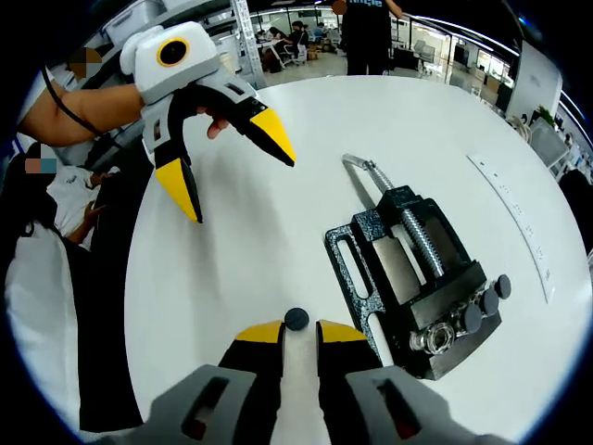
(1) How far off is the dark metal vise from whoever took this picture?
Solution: 0.134 metres.
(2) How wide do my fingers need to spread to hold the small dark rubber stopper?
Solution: 0.018 metres.
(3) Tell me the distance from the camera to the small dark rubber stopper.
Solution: 0.137 metres.
